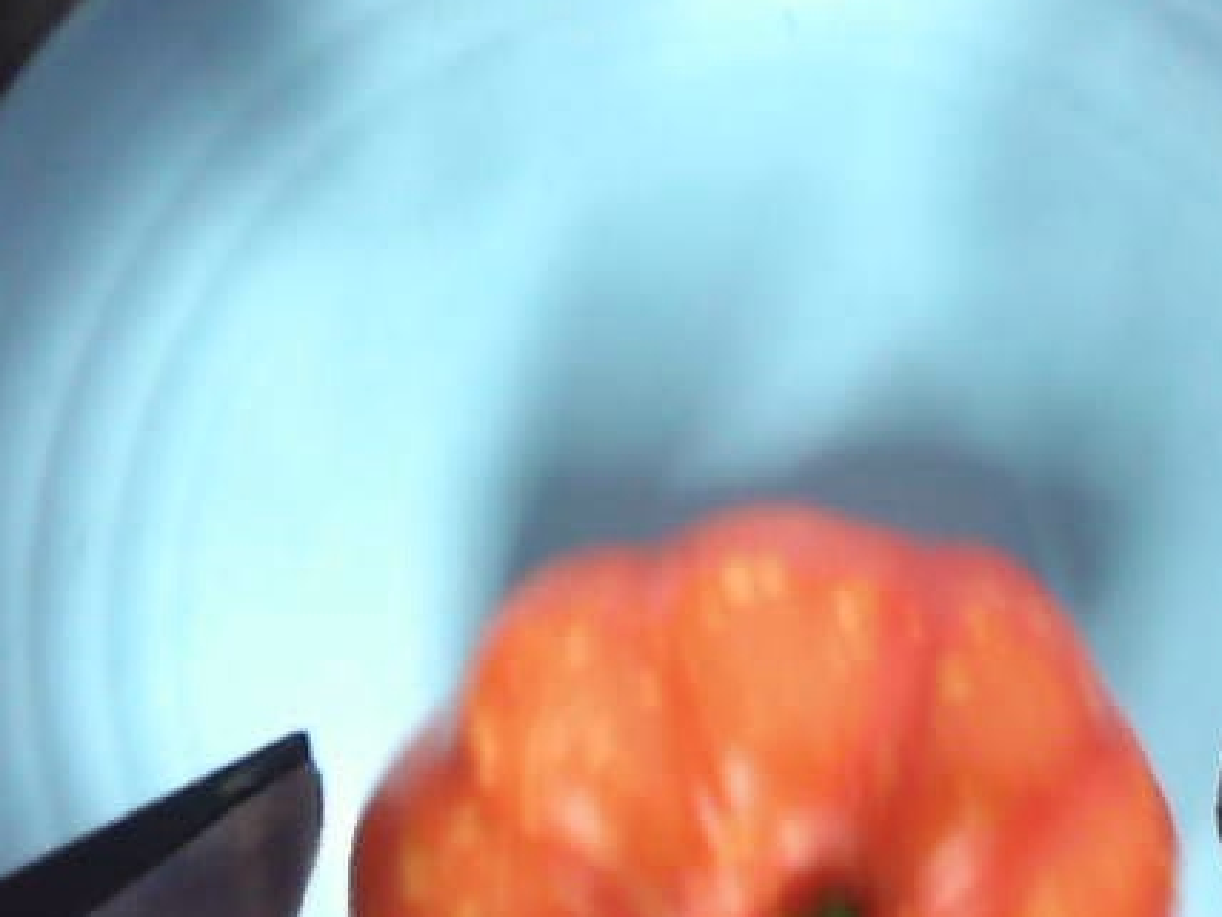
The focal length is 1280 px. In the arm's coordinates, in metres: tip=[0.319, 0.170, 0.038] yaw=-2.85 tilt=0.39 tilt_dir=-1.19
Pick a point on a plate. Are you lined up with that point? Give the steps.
Plate: at (483, 207)
Going straight down, the gripper lands at: (775, 767)
Gap right in the image: about -0.037 m
Gap up in the image: about 0.064 m
Image right, in the arm's axes = (cos(yaw), sin(yaw)) = (cos(-2.85), sin(-2.85)) = (-0.958, -0.287)
Image up, in the arm's axes = (-sin(yaw), cos(yaw)) = (0.287, -0.958)
Move = gap right * image right + gap up * image up = -0.037 * (-0.958, -0.287) + 0.064 * (0.287, -0.958) = (0.054, -0.051) m
New position = tip + move = (0.319, 0.170) + (0.054, -0.051) = (0.373, 0.119) m
Length of the move = sqrt(0.054^2 + (-0.051)^2) = 0.074 m
Lined up (within 0.02 m)? 0.074 >= 0.02, so no
